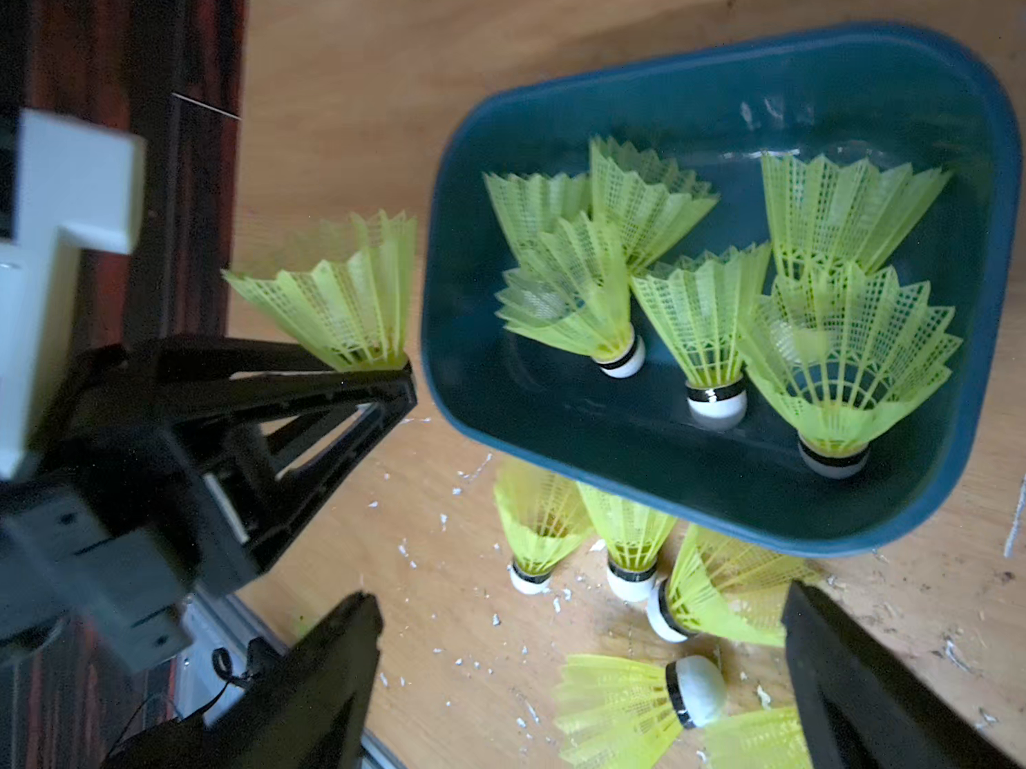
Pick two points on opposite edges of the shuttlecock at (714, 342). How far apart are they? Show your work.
True size ≈ 7.6 cm
Edges: (697, 257), (732, 426)
Apparent size = √((732 − 697)² + (426 − 257)²) = 173 px
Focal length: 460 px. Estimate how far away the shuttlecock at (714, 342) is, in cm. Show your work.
Depth = focal length × true size / apparent size = 460 × 7.6 / 173 = 20.2 cm
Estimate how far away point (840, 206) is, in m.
0.160
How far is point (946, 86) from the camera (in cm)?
13.9
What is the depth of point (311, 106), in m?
0.448
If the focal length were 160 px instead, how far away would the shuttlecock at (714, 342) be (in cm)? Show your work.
Depth = focal length × true size / apparent size = 160 × 7.6 / 173 = 7.0 cm
